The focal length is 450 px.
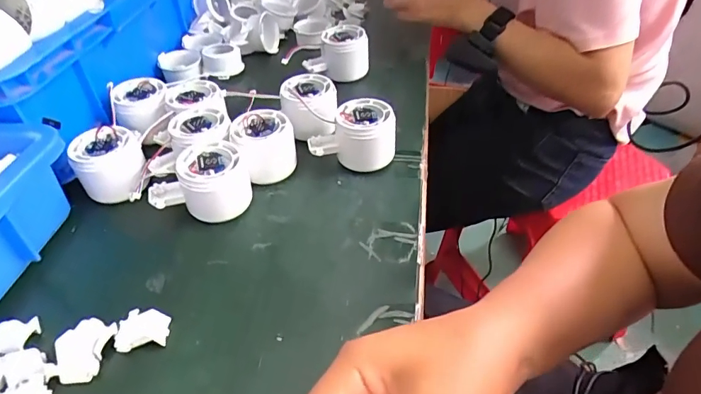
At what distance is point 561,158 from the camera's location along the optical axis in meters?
0.735

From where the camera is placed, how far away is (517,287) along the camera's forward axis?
276 millimetres

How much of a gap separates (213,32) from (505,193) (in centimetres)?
53.7

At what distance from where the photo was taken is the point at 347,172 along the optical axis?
43.7cm

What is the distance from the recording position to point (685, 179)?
28.8cm

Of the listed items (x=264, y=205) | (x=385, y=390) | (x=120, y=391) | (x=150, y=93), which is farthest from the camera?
(x=150, y=93)

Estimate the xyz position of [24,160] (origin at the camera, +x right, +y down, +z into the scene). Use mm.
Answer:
(-251, -28, 344)

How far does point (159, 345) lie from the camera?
30.9cm

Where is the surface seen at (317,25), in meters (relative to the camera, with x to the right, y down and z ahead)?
(-0.047, -0.246, 0.644)

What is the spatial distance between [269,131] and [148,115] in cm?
14.0

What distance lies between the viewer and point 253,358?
29.9 cm

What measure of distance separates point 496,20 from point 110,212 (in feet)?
1.635

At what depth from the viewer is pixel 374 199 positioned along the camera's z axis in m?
0.408

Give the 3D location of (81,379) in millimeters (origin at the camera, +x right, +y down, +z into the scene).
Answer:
(-175, 119, 292)

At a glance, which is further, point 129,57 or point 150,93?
point 129,57

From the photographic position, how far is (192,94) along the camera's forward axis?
0.459 meters

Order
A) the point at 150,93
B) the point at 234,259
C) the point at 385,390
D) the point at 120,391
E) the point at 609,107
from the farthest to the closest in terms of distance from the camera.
1. the point at 609,107
2. the point at 150,93
3. the point at 234,259
4. the point at 120,391
5. the point at 385,390

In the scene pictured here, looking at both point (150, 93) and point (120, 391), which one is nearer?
point (120, 391)

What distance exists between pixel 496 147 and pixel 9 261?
2.133ft

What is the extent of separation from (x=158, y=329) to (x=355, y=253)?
0.156 metres

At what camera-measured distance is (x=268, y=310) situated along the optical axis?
0.327 m

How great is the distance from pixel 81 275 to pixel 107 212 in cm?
6.0

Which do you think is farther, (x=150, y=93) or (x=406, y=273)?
(x=150, y=93)
